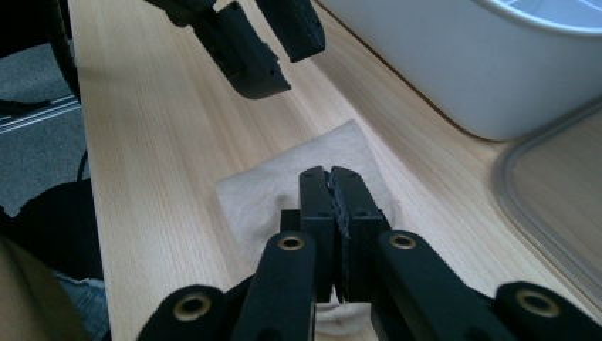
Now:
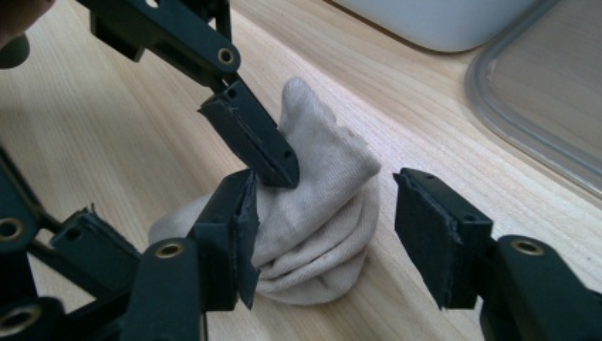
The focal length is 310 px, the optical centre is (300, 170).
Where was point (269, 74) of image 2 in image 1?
[324, 118]
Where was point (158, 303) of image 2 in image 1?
on the gripper
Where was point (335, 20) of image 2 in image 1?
[391, 84]
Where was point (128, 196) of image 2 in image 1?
[187, 197]
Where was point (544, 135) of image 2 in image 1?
[552, 232]
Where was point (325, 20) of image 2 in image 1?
[382, 82]
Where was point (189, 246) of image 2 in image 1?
on the gripper
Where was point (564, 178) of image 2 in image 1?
[561, 273]
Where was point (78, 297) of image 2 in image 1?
[133, 273]
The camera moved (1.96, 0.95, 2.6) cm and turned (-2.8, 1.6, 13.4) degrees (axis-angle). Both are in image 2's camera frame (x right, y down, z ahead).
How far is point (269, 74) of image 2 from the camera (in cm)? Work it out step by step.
Match in image 1: (324, 118)
Lens distortion: small
Without the rotation = (324, 118) rotated by (2.8, -1.6, -13.4) degrees = (301, 99)
Shift in x = 301 - 269 = 32 px
Pixels from centre = 301 - 300 = 1 px
Depth = (focal length * move right - pixels from centre * move ahead) / shift = (310 * 1.96 - 1 * 2.6) / 32 = (607.6 - 2.6) / 32 = 605 / 32 = 18.9 cm
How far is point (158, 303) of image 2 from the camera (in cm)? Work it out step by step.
Match in image 1: it moves with the camera, so can't triangulate
Depth ≈ 4.6 cm
